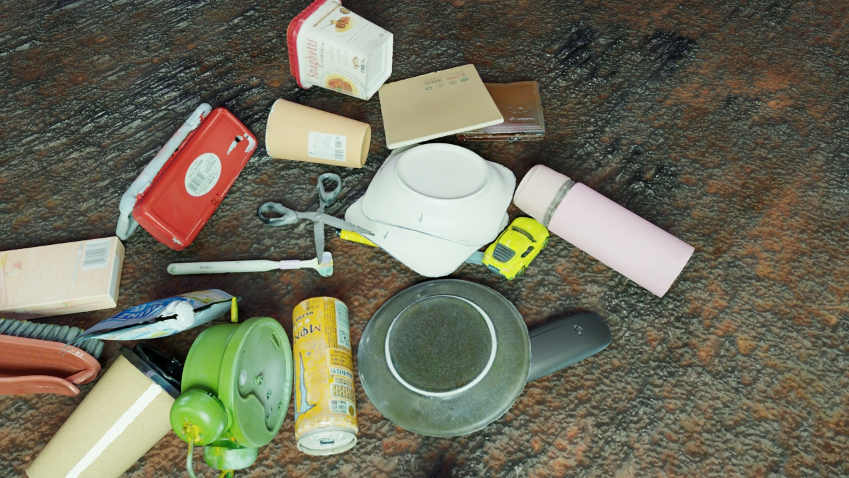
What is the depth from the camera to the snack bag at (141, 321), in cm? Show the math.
Edges: (67, 341), (232, 300)
Real size parallel to the image plane ~ 15.7 cm
Size in the image = sqrt((232 - 67)**2 + (341 - 300)**2) = 170 px
Focal length ~ 610 px
Depth = focal length * real size / size in the image = 610 * 15.7 / 170 = 56.3 cm
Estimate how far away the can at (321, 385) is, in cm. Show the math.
Edges: (323, 296), (326, 455)
Real size parallel to the image plane ~ 15.5 cm
Size in the image = sqrt((326 - 323)**2 + (455 - 296)**2) = 159 px
Depth = focal length * real size / size in the image = 610 * 15.5 / 159 = 59.5 cm
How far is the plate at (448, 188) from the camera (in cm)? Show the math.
Edges: (367, 187), (506, 224)
Real size parallel to the image plane ~ 16.7 cm
Size in the image = sqrt((506 - 367)**2 + (224 - 187)**2) = 144 px
Depth = focal length * real size / size in the image = 610 * 16.7 / 144 = 70.7 cm
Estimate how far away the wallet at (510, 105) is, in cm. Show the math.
Edges: (457, 135), (544, 135)
Real size parallel to the image plane ~ 12.3 cm
Size in the image = 544 - 457 = 87 px
Depth = focal length * real size / size in the image = 610 * 12.3 / 87 = 86.2 cm
